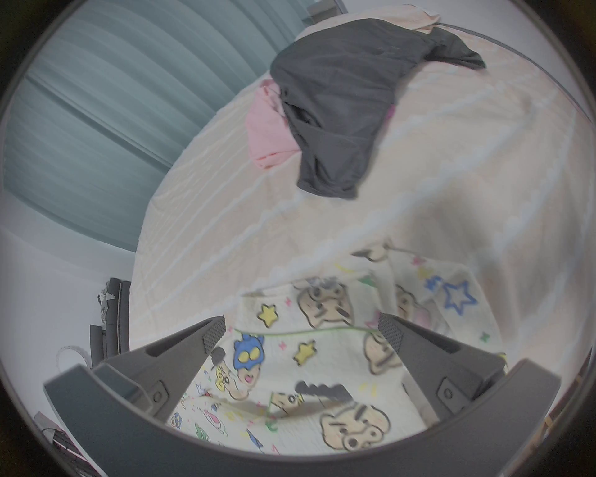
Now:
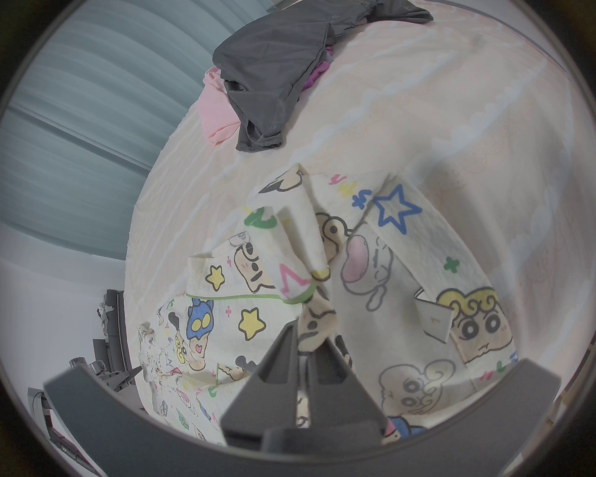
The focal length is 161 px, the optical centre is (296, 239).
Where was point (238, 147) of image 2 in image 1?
[300, 185]
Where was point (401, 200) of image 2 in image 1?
[465, 292]
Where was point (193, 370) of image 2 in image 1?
[234, 399]
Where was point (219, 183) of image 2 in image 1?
[275, 218]
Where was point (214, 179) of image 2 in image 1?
[265, 210]
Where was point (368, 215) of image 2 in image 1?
[436, 297]
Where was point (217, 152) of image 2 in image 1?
[267, 178]
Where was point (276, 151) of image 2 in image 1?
[347, 203]
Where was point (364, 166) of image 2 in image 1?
[438, 248]
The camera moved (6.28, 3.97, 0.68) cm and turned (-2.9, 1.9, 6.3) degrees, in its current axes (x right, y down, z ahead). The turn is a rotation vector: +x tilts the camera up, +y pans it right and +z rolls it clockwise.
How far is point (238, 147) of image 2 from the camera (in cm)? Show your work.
In image 1: (300, 185)
Lens distortion: too large to triangulate
Depth by eye ≈ 17.8 cm
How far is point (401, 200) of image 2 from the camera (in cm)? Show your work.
In image 1: (465, 292)
Lens distortion: too large to triangulate
Depth by eye ≈ 7.6 cm
